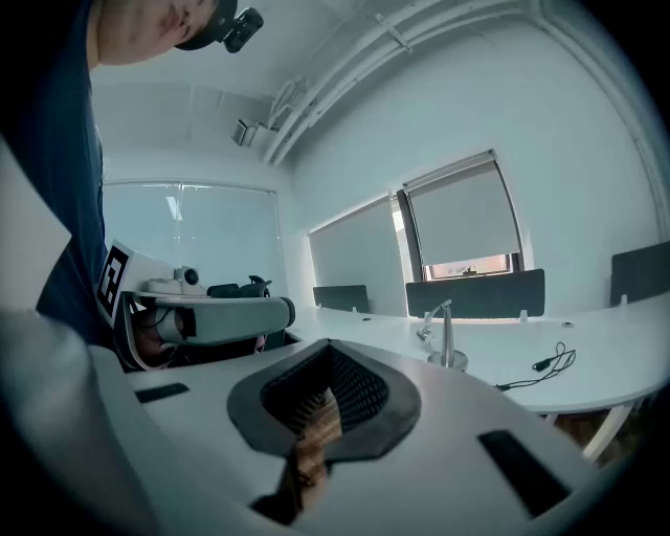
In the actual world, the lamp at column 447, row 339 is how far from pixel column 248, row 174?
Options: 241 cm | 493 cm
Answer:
241 cm
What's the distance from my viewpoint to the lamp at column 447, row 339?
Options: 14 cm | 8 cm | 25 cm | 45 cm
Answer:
45 cm
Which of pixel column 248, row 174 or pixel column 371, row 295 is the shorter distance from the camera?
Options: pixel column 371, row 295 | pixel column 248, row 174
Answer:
pixel column 371, row 295
